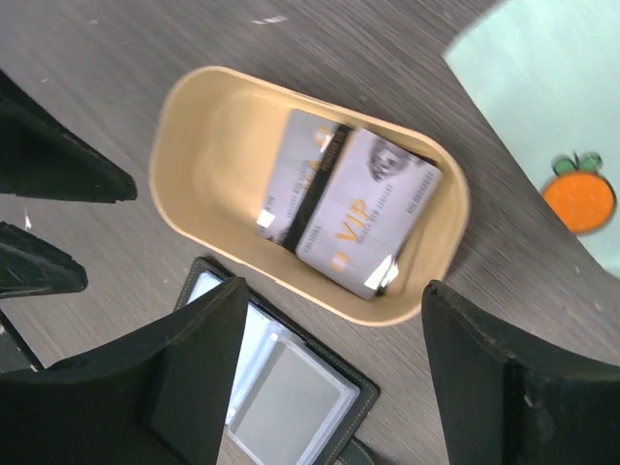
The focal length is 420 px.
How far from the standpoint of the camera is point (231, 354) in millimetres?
131

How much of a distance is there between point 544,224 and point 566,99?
64mm

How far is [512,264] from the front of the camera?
221 mm

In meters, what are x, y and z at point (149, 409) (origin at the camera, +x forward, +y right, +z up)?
(0.077, -0.029, -0.032)

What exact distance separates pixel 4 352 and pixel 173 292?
233 mm

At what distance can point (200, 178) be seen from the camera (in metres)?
0.298

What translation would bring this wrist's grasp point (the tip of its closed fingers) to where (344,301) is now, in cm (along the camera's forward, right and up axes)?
(8.6, 1.2, -1.9)

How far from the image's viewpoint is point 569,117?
0.201 m

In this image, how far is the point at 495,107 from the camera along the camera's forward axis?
8.47 inches

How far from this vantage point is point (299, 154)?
264mm

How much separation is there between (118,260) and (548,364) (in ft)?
1.129

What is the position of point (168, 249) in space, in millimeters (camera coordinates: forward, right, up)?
(327, -107, -13)

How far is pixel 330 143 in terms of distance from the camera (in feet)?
0.815

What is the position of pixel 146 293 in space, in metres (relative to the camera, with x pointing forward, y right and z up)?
(0.341, -0.129, -0.048)

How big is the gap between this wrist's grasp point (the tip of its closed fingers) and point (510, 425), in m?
0.084

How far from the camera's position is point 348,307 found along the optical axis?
0.748 ft

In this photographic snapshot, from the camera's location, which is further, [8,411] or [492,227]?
[492,227]

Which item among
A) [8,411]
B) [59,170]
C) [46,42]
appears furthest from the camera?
[46,42]

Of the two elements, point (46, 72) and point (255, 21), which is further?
point (46, 72)

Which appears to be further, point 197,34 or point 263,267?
point 197,34

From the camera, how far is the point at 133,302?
0.349 meters

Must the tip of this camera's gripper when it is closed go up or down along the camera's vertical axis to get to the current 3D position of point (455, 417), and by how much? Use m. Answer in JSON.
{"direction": "down", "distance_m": 0.028}

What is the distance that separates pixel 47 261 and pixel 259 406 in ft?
0.589

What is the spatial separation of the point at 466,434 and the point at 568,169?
16.1cm

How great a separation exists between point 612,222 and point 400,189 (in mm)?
103

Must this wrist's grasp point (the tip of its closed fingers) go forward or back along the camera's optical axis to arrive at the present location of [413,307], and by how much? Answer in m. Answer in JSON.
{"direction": "forward", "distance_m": 0.076}

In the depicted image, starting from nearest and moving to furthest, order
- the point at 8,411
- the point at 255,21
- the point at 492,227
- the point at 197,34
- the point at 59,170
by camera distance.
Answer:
the point at 8,411 → the point at 59,170 → the point at 492,227 → the point at 255,21 → the point at 197,34
